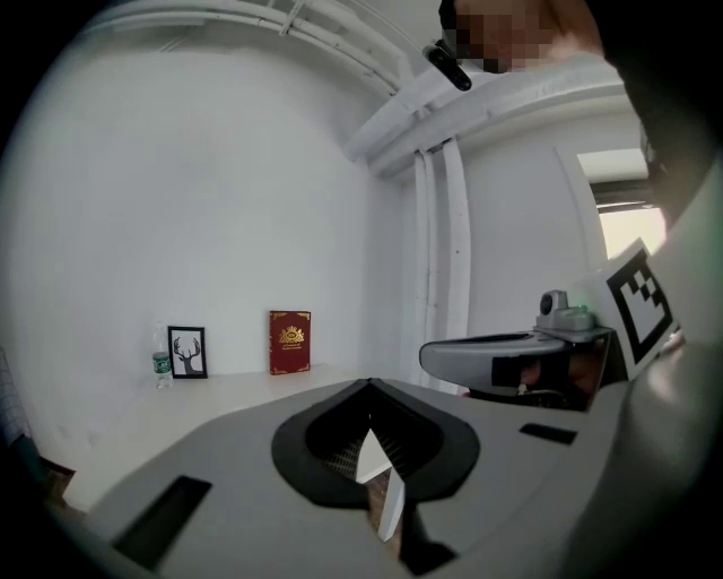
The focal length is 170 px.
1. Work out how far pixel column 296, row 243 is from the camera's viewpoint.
73.4 cm
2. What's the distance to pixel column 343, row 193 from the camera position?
87.9 cm
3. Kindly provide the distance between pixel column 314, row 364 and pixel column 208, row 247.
69.0 cm
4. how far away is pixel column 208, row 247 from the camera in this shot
51.9 cm
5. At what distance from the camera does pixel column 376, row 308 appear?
99.6 cm
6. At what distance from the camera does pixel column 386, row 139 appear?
80.8 cm
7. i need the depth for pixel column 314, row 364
76.8 cm
